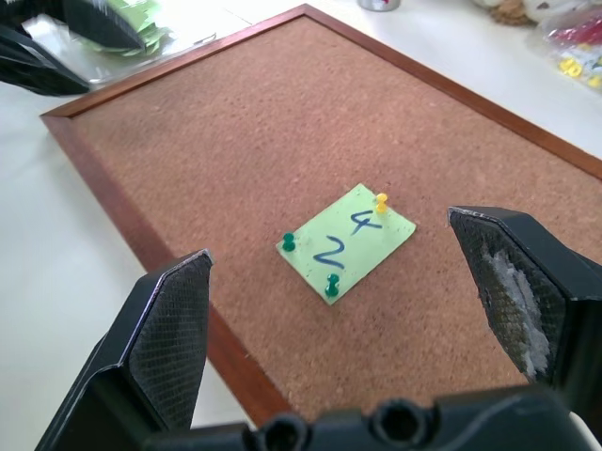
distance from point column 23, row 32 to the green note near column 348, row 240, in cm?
23.6 centimeters
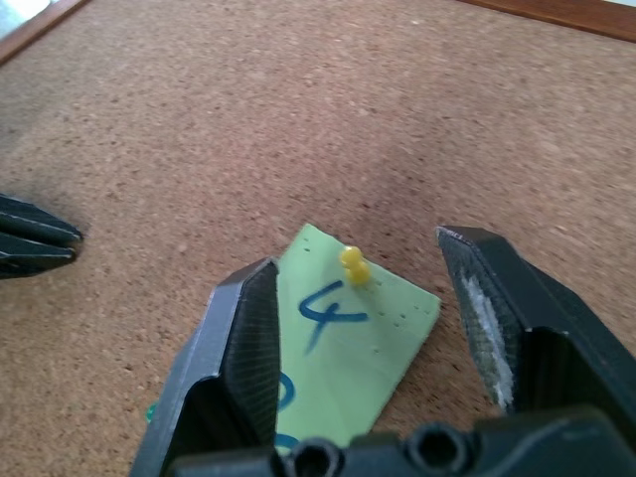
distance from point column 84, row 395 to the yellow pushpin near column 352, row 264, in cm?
9.4 centimeters
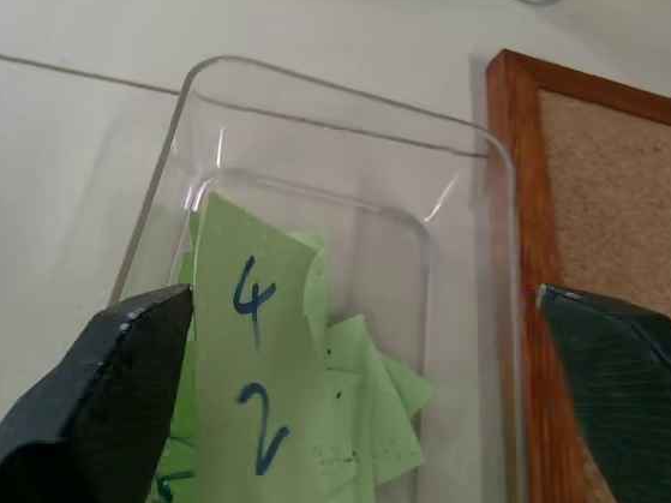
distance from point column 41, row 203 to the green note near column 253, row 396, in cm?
11.6 centimeters
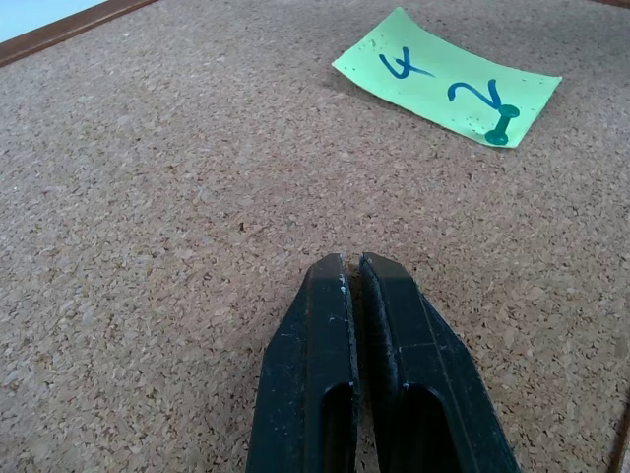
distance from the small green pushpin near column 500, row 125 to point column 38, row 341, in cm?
16.2 centimeters
